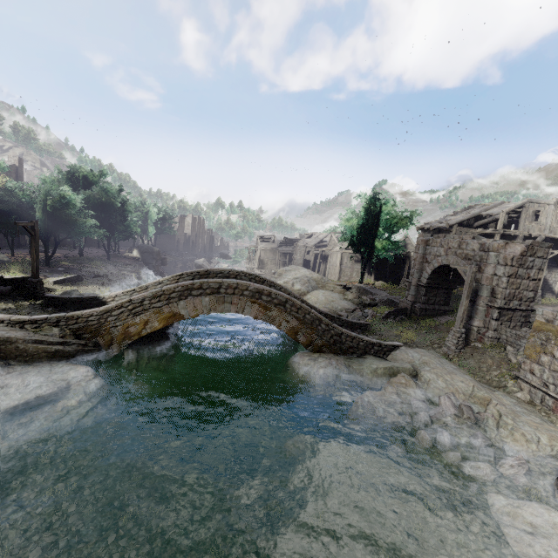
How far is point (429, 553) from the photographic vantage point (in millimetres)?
6672

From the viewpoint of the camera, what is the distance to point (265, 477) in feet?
28.6

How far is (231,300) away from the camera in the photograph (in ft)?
45.7

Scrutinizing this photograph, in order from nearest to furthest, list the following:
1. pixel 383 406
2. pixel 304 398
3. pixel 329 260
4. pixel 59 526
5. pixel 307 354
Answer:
1. pixel 59 526
2. pixel 383 406
3. pixel 304 398
4. pixel 307 354
5. pixel 329 260

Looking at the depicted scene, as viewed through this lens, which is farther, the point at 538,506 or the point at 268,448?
the point at 268,448

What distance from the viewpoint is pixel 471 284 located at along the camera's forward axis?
1515 cm

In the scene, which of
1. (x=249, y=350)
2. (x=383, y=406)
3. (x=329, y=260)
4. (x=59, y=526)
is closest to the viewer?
(x=59, y=526)

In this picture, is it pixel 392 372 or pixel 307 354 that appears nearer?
pixel 392 372

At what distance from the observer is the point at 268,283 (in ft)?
59.2

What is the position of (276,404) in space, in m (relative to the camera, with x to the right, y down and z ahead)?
(-0.10, 5.59, 12.48)

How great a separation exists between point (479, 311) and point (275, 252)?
2421 inches

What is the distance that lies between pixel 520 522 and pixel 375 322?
1436 cm

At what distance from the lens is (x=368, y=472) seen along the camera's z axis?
8945 mm

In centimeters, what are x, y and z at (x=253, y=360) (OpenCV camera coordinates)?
(-153, 484, 1658)

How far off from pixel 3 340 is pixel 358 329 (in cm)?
1879

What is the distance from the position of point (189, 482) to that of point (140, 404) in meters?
4.46

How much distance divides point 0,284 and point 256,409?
1741 cm

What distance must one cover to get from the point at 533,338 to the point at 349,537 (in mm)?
10908

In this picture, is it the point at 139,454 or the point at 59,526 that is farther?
the point at 139,454

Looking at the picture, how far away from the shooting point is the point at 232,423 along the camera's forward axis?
11.1 m

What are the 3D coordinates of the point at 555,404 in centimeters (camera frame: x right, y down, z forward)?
(1061, 480, 1070)

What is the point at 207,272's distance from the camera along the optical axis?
675 inches

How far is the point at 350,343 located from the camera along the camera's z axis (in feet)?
51.7
